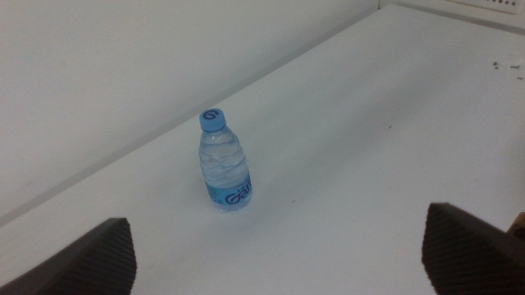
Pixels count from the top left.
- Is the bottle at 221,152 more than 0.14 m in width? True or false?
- False.
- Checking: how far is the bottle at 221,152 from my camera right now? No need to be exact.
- It's 0.48 m away.
